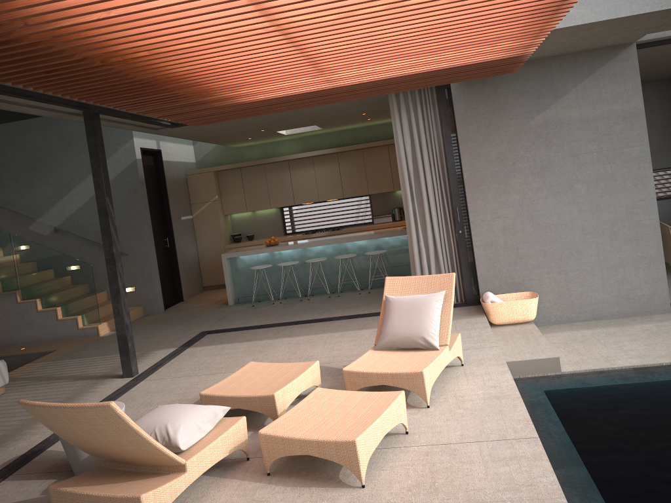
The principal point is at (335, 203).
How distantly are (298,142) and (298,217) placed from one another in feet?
5.39

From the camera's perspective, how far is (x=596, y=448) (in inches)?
158

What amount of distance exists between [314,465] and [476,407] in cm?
131

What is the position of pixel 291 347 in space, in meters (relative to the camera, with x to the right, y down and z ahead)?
(-0.51, 1.68, 6.72)

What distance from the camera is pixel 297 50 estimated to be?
4309 mm

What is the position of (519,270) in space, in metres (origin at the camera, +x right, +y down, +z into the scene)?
(2.28, 0.84, 7.19)

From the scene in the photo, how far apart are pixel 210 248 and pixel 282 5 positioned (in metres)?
9.54

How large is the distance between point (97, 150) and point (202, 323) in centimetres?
350

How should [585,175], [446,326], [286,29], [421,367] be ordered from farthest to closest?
1. [585,175]
2. [446,326]
3. [421,367]
4. [286,29]

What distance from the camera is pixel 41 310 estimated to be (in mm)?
9045

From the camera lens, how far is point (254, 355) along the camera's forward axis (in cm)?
658

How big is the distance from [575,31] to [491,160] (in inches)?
74.2

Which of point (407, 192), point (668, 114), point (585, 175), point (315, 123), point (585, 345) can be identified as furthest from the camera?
point (668, 114)

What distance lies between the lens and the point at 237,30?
3571 millimetres

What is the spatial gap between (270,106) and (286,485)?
4.17m

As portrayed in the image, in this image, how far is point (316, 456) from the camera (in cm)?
345

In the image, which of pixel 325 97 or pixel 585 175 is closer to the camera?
pixel 325 97

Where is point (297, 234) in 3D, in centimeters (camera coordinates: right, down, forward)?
(-81, 67, 1248)

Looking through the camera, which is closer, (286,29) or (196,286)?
(286,29)

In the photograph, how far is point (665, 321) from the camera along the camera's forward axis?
6.66 metres

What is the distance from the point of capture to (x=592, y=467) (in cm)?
378

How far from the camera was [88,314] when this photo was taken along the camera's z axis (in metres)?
9.03

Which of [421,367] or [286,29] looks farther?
[421,367]
